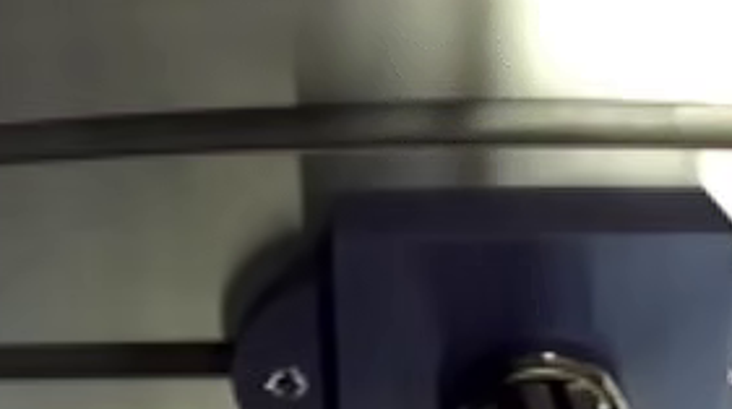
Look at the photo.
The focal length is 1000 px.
[request] How far away from the viewer does point (704, 56) sit?
Options: 18.5cm | 11.9cm | 28.6cm | 7.7cm
[reply] 18.5cm
[request] How far away from the viewer does the blue-grey housing at (412, 298) sit?
Options: 10.9cm | 17.6cm
[reply] 17.6cm
[request] How far away from the viewer does point (71, 181) sit?
Options: 19.5cm | 29.0cm
[reply] 19.5cm
[request] How far away from the viewer does point (436, 35) sit?
Options: 18.5cm | 40.0cm
[reply] 18.5cm
[request] How far away from the viewer does point (373, 139) sit?
Options: 11.7cm | 19.5cm
[reply] 19.5cm
[request] How far away from the viewer does point (293, 194) sit?
Options: 32.9cm | 19.5cm | 11.6cm
[reply] 19.5cm
[request] Need depth of point (590, 19) from the camera.
Options: 18.3cm | 35.7cm
[reply] 18.3cm
[request] Please verify whether the lens is less than 40cm from point (451, 371).
Options: No | Yes
[reply] Yes
